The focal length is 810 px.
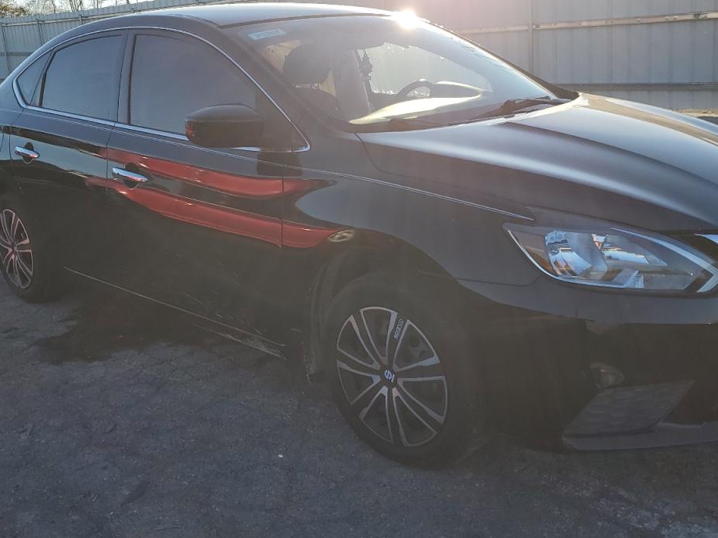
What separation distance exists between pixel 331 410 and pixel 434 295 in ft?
3.51

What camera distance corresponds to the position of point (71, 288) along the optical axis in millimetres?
5012

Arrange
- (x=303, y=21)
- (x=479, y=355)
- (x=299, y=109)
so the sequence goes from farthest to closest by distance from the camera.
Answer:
(x=303, y=21), (x=299, y=109), (x=479, y=355)

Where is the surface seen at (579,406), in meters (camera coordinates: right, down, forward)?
(0.67, 0.42, 2.48)

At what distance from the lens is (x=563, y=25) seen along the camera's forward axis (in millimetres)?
10709

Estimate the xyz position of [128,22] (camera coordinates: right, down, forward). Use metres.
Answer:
(-1.17, -1.25, 4.10)

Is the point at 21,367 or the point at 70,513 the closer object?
the point at 70,513

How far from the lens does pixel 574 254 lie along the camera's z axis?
245cm

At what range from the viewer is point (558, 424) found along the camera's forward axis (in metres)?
2.54

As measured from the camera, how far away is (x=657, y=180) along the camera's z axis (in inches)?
106

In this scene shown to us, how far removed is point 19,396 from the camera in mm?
3813

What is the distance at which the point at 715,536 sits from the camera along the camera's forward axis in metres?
2.54

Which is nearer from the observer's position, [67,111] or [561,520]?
[561,520]

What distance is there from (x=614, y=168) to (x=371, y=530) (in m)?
1.45

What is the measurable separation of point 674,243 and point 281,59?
5.90 ft

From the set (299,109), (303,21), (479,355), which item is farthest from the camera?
(303,21)

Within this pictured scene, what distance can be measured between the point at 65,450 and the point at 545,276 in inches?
81.2

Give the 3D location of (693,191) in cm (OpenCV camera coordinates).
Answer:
(109, -25, 265)

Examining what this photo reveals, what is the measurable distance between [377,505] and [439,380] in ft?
1.63

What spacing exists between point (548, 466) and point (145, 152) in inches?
87.9

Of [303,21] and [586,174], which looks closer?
[586,174]

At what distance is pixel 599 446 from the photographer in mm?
2525

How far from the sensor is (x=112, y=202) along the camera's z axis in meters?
3.99
